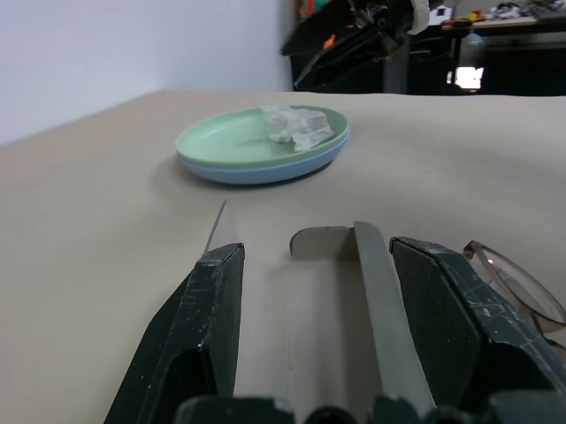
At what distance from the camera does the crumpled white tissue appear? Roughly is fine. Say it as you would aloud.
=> thirty-eight centimetres
